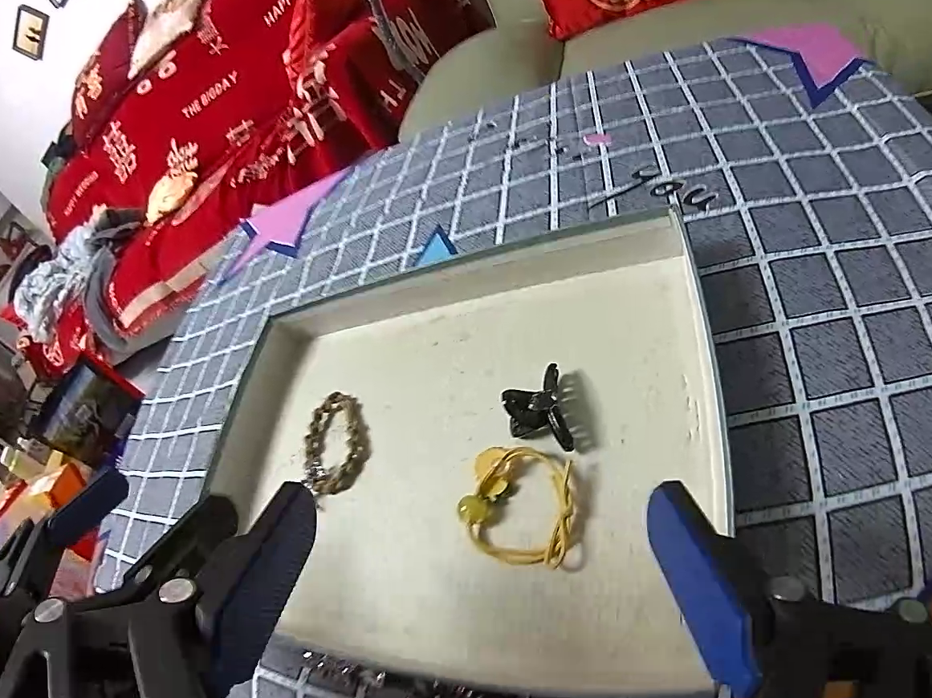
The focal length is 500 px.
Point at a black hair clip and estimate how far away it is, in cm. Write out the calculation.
Pixel: (535, 411)
Opposite edges: (510, 418), (560, 407)
Size in pixels = √((560 − 510)² + (418 − 407)²) = 51 px
Real size ≈ 2.3 cm
Depth = focal length × real size ÷ size in pixels = 500 × 2.3 ÷ 51 = 22.5 cm
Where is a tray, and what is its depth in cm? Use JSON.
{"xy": [396, 588], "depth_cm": 21.4}
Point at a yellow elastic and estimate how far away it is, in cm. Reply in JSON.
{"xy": [494, 464], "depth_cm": 21.5}
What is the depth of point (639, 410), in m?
0.211
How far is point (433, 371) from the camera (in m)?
0.280
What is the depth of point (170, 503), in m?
0.346
